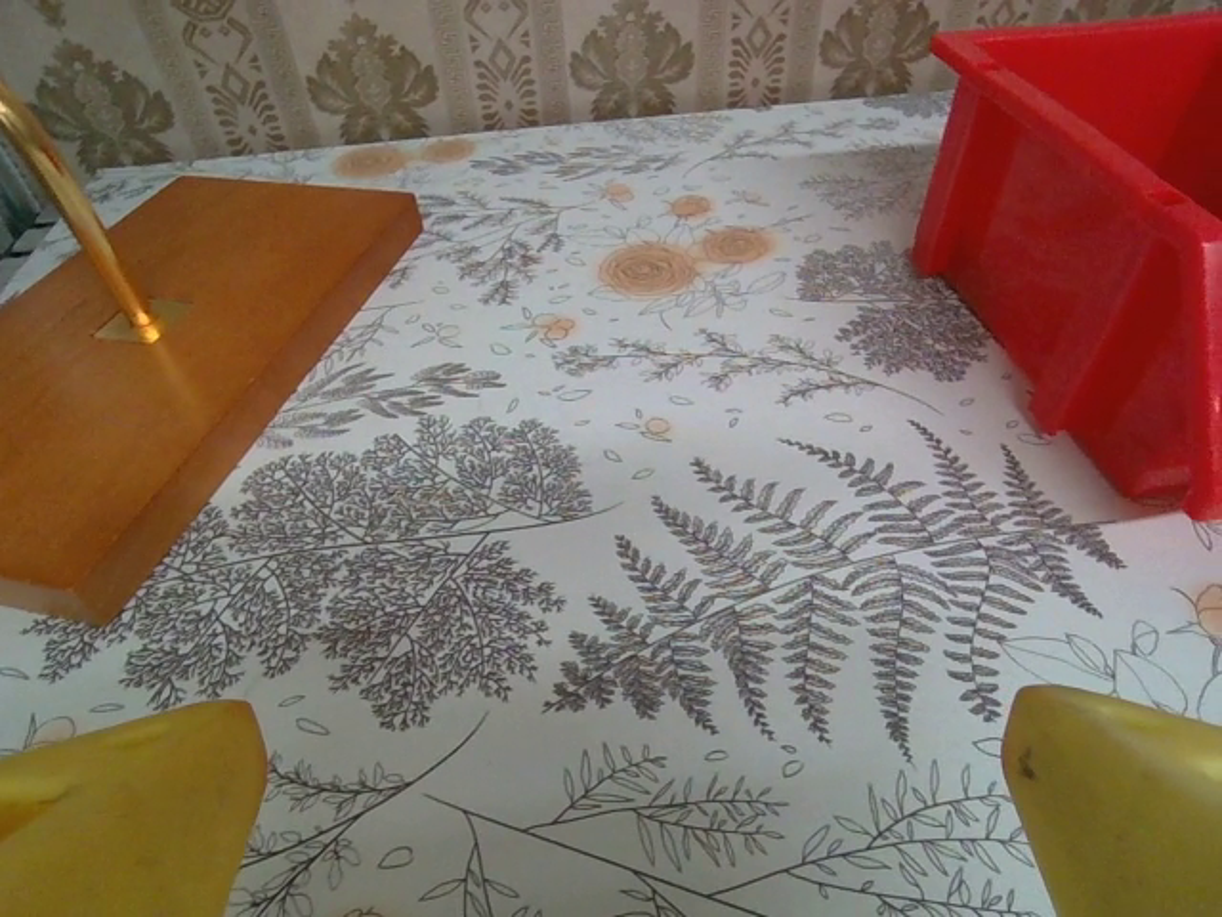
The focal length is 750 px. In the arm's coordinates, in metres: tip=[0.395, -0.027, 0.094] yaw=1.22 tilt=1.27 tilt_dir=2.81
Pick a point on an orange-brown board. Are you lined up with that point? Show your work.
Orange-brown board: at (125, 434)
Spot straight below the gripper: (648, 915)
Gap right in the image ≈ -0.156 m
Gap up in the image ≈ 0.125 m
Image right, in the arm's axes = (cos(yaw), sin(yaw)) = (cos(1.22), sin(1.22)) = (0.344, 0.939)
Image up, in the arm's axes = (-sin(yaw), cos(yaw)) = (-0.939, 0.344)
Move = gap right * image right + gap up * image up = -0.156 * (0.344, 0.939) + 0.125 * (-0.939, 0.344) = (-0.171, -0.103) m
Target = tip + move = (0.395, -0.027) + (-0.171, -0.103) = (0.224, -0.130) m
Distance to move = sqrt((-0.171)^2 + (-0.103)^2) = 0.200 m
Lined up (within 0.02 m)? 0.200 >= 0.02, so no
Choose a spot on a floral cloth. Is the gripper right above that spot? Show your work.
Floral cloth: at (638, 581)
Spot straight below the gripper: (648, 915)
Gap right in the image ≈ 0.000 m
Gap up in the image ≈ 0.080 m
Image right, in the arm's axes = (cos(yaw), sin(yaw)) = (cos(1.22), sin(1.22)) = (0.344, 0.939)
Image up, in the arm's axes = (-sin(yaw), cos(yaw)) = (-0.939, 0.344)
Move = gap right * image right + gap up * image up = 0.000 * (0.344, 0.939) + 0.080 * (-0.939, 0.344) = (-0.075, 0.028) m
Target = tip + move = (0.395, -0.027) + (-0.075, 0.028) = (0.320, 0.001) m
Distance to move = sqrt((-0.075)^2 + 0.028^2) = 0.080 m
Lined up (within 0.02 m)? 0.080 >= 0.02, so no
